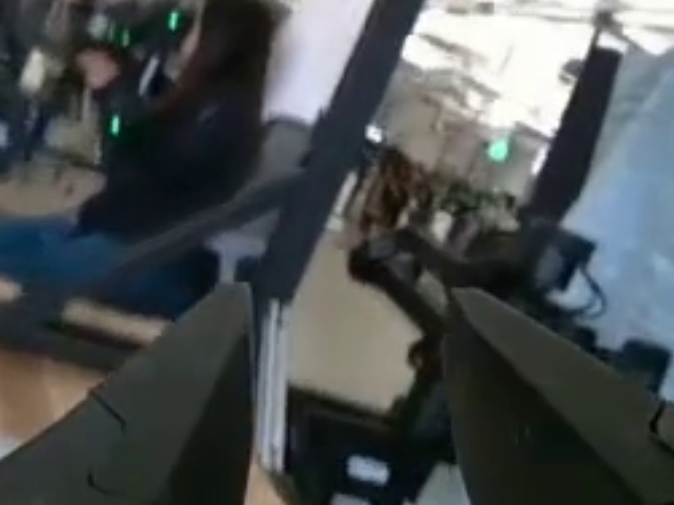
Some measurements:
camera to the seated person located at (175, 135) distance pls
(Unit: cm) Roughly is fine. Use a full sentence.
The z-distance from the camera to the seated person located at (175, 135) is 203 centimeters.
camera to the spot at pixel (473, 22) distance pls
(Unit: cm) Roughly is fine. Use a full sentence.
The z-distance from the camera to the spot at pixel (473, 22) is 397 centimeters.
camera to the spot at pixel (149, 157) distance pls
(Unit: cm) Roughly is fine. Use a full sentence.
The z-distance from the camera to the spot at pixel (149, 157) is 202 centimeters.
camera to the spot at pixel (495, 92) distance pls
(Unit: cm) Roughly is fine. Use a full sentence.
The z-distance from the camera to the spot at pixel (495, 92) is 403 centimeters.
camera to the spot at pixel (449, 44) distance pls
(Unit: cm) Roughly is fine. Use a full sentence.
The z-distance from the camera to the spot at pixel (449, 44) is 399 centimeters.
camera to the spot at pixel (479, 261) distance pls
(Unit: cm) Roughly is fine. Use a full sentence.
The z-distance from the camera to the spot at pixel (479, 261) is 103 centimeters.
